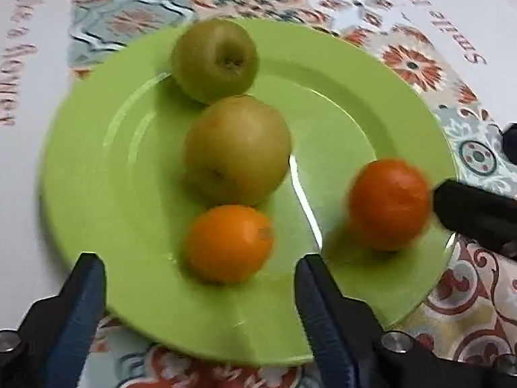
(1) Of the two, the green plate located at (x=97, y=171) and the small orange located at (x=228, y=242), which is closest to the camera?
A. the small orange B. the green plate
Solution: A. the small orange
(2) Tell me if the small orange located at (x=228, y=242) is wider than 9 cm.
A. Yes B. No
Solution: B. No
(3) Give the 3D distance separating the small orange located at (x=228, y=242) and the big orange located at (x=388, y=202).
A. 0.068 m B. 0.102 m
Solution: A. 0.068 m
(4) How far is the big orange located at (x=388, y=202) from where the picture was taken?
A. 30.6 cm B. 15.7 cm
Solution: B. 15.7 cm
